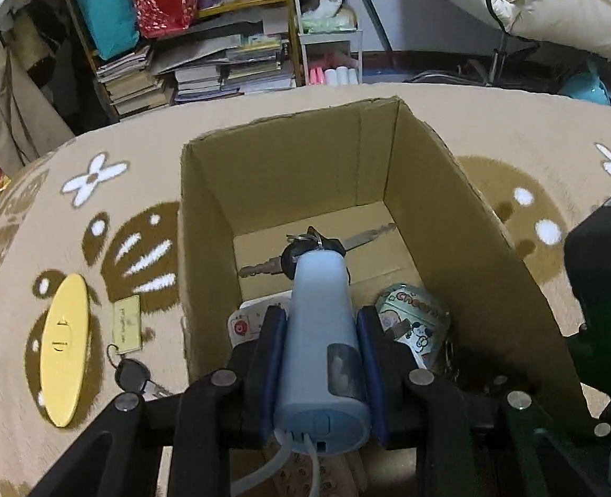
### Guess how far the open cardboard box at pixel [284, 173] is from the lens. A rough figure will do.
23 cm.

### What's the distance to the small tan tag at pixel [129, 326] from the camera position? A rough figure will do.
24 cm.

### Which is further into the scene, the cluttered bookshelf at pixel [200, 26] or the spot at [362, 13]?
The spot at [362, 13].

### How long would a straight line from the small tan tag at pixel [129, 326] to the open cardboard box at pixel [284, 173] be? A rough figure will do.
18 cm.

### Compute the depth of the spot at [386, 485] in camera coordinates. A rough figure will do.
16 cm.

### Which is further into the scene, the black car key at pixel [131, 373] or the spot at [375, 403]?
The black car key at pixel [131, 373].

